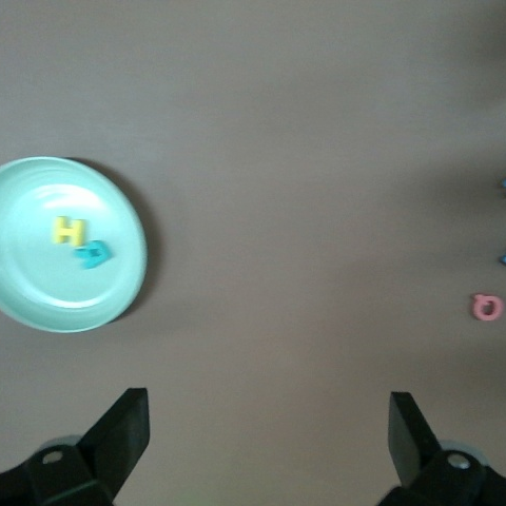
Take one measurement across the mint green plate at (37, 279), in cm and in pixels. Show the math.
Real size ≈ 19.8 cm
Edge pixels: (54, 157), (54, 331)
Size in the image = 331 − 157 = 174 px
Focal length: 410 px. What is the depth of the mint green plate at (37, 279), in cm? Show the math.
Distance from the camera = focal length × real size / size in the image = 410 × 19.8 / 174 = 46.7 cm
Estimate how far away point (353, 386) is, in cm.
51.5
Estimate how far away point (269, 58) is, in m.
0.43
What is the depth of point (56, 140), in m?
0.45
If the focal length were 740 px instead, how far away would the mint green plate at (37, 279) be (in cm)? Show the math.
Distance from the camera = focal length × real size / size in the image = 740 × 19.8 / 174 = 84.2 cm
